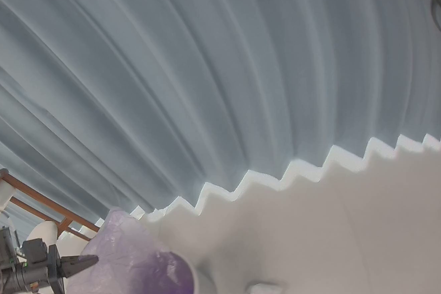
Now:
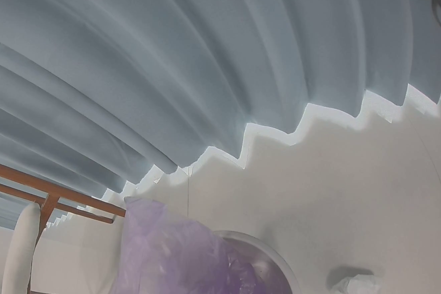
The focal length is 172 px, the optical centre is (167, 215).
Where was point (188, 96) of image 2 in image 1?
[160, 170]
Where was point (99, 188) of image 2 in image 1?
[93, 217]
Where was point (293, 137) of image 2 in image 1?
[234, 195]
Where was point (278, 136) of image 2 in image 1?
[224, 194]
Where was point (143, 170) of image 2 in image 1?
[129, 208]
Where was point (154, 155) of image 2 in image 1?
[138, 199]
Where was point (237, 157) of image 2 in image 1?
[194, 206]
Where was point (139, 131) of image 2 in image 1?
[129, 184]
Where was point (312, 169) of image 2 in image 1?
[241, 216]
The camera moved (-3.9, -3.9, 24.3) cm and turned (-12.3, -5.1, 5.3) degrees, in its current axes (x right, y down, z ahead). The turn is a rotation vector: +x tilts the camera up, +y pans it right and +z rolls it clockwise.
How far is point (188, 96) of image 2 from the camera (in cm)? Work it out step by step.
Match in image 1: (160, 170)
Lens distortion: too large to triangulate
Depth by eye ~ 30.9 cm
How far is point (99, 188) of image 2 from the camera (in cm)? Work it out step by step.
Match in image 1: (93, 217)
Lens distortion: small
With the camera's turn undone = (93, 217) rotated by (12.3, 5.1, -5.3) degrees = (108, 186)
Disparity in x = 108 - 99 = 9 px, too small to triangulate
Depth by eye ~ 88.2 cm
